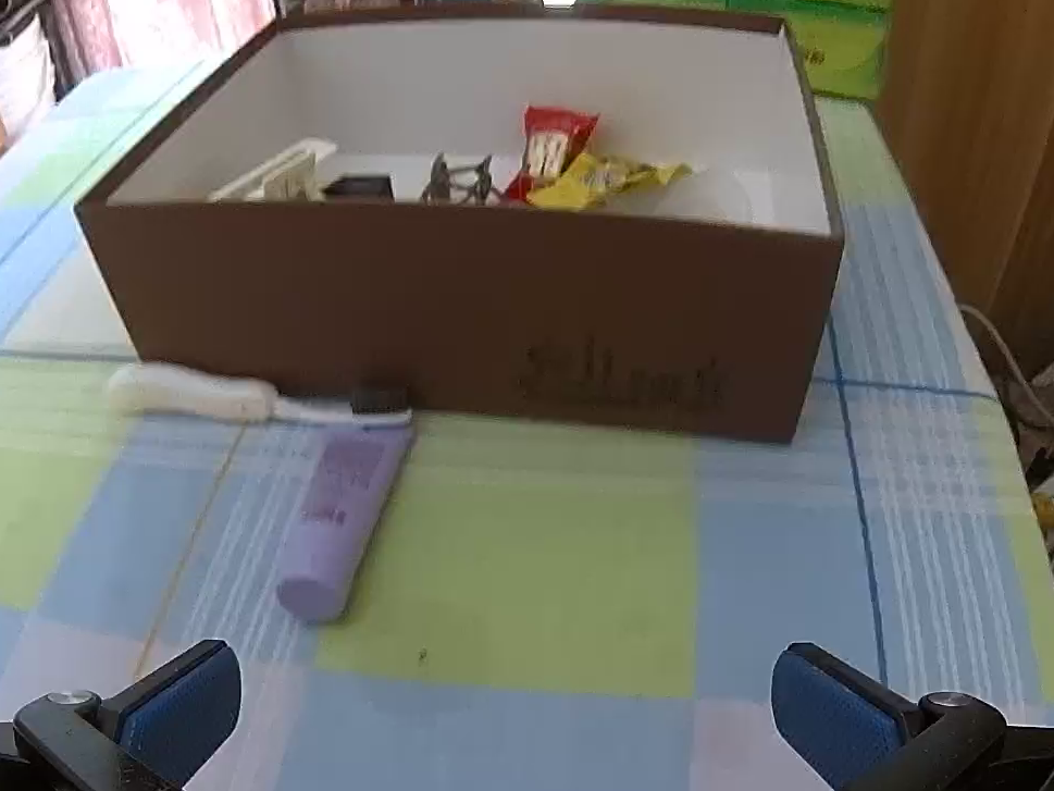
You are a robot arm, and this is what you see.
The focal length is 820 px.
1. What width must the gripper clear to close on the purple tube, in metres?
0.031 meters.
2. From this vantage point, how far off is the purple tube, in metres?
0.351 meters.
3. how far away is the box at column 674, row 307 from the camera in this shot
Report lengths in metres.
0.314 meters.
